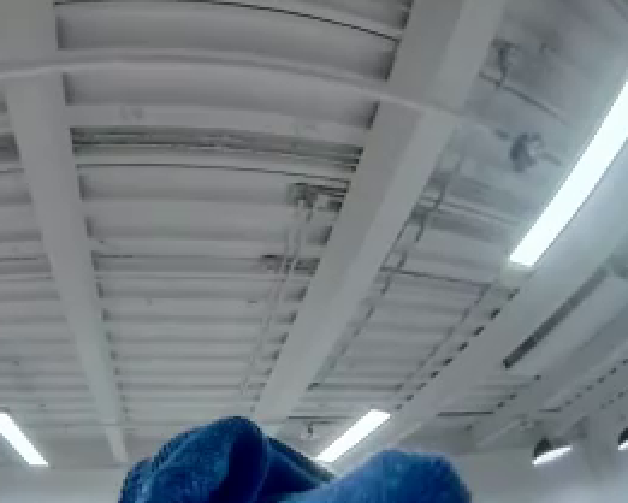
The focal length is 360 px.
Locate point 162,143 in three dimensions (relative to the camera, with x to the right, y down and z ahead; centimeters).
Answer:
(-66.3, -53.9, 167.1)

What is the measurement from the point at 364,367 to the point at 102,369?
2.297 metres

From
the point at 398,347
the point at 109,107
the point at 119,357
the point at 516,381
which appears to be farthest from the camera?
the point at 516,381

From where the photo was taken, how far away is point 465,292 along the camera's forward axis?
294.5 centimetres

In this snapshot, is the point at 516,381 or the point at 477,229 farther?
the point at 516,381

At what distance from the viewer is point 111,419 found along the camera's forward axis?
8.660 feet

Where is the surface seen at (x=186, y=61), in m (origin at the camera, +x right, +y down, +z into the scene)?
(-0.374, -0.656, 1.200)

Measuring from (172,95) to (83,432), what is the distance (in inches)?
136.35

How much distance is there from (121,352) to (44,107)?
186.8 cm

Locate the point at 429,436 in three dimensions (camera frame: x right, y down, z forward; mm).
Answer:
(1561, 2154, 4264)

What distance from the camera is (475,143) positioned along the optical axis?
7.083 feet

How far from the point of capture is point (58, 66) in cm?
103.3

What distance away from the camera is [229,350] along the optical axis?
8.939 ft

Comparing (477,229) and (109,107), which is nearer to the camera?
(109,107)

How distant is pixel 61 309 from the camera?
2039 mm

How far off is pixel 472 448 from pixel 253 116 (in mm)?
4582

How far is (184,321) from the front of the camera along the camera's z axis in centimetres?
240.6

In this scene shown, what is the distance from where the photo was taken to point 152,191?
70.55 inches

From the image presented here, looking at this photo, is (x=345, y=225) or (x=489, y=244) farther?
(x=489, y=244)

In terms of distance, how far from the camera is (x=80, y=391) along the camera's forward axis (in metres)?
2.566

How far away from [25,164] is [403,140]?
160.1 cm

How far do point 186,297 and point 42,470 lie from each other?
107.48 inches

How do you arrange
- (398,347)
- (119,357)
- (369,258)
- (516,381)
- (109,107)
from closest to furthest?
(109,107)
(369,258)
(119,357)
(398,347)
(516,381)
